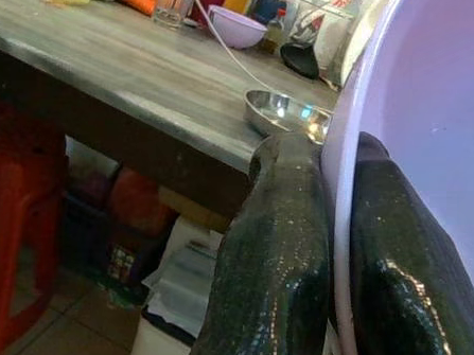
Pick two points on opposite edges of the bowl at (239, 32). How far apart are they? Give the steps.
Physical size ≈ 11.1 cm
Edges: (211, 19), (258, 41)
Size in pixels = √((258 - 211)² + (41 - 19)²) = 52 px
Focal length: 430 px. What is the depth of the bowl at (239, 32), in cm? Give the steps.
Depth = focal length · physical size / size in pixels = 430 · 11.1 / 52 = 91.8 cm
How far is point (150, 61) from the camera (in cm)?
59.7
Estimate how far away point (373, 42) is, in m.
0.076
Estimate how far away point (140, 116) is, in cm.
45.0
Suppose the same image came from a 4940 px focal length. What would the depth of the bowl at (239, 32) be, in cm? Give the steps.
Depth = focal length · physical size / size in pixels = 4940 · 11.1 / 52 = 1054.5 cm
